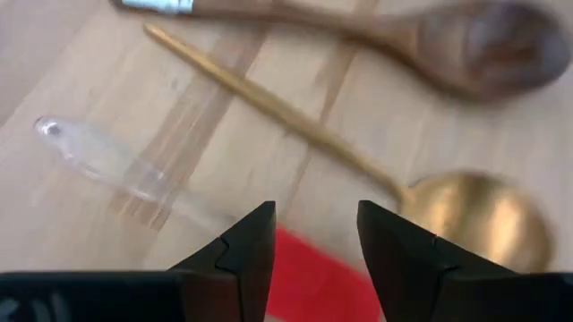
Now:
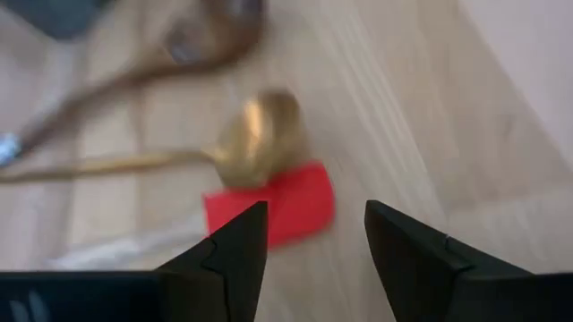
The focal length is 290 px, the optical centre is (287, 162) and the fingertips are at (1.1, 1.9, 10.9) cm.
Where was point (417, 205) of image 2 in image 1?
out of view
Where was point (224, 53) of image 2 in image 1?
[465, 88]
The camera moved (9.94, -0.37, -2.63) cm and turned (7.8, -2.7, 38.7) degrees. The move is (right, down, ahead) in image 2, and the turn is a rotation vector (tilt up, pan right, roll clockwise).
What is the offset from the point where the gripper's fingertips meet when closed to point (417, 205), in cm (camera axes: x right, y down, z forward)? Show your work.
Match in image 1: out of view, so can't triangulate
Depth by eye ≈ 12.1 cm
Right of the camera = (x - centre x) * depth / focal length = (417 - 287) * 12.1 / 290 = 5.4 cm
Down from the camera = (y - centre y) * depth / focal length = (205 - 162) * 12.1 / 290 = 1.8 cm
From the fingertips = (right, down, depth) - fingertips = (5.4, 1.8, 12.1) - (1.1, 1.9, 10.9) = (4.3, -0.1, 1.2) cm
Would closing now pinch that exact spot? maybe
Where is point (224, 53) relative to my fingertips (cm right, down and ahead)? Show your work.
Match in image 1: (465, 88)
Lens distortion: small
With the camera's turn undone = (465, 88) rotated by (-7.8, 2.7, -38.7) degrees = (402, 29)
Shift in x = 402 - 224 = 178 px
Pixels from centre = 402 - 287 = 115 px
Depth = (focal length * move right - pixels from centre * move ahead) / shift = (290 * 9.94 - 115 * (-2.63)) / 178 = (2882.6 - (-302.45)) / 178 = 3185.05 / 178 = 17.9 cm
Right of the camera = (x - centre x) * depth / focal length = (224 - 287) * 17.9 / 290 = -3.9 cm
Down from the camera = (y - centre y) * depth / focal length = (53 - 162) * 17.9 / 290 = -6.7 cm
From the fingertips = (right, down, depth) - fingertips = (-3.9, -6.7, 17.9) - (1.1, 1.9, 10.9) = (-5.0, -8.6, 7.0) cm
Would closing now pinch that exact spot? no
